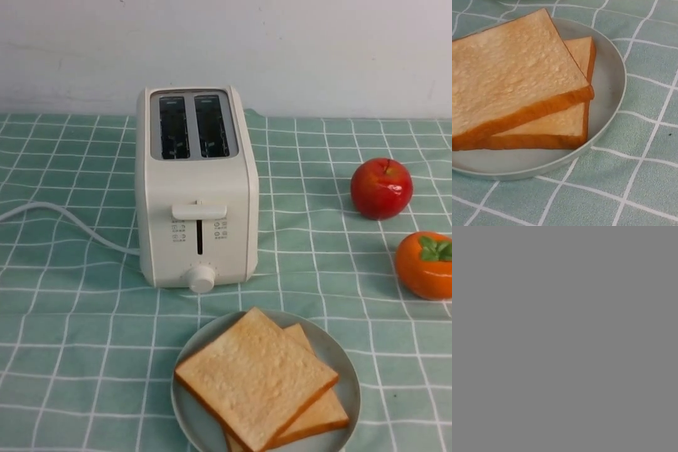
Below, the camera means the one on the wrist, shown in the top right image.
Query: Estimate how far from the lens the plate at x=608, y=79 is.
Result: about 15.8 in
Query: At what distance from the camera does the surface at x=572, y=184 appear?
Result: about 13.3 in
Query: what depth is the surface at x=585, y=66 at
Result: about 15.6 in
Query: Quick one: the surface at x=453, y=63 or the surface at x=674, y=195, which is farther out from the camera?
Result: the surface at x=453, y=63
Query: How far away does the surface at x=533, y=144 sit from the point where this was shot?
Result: about 14.2 in
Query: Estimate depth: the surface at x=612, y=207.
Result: about 12.6 in
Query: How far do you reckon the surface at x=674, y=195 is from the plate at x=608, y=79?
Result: about 4.8 in
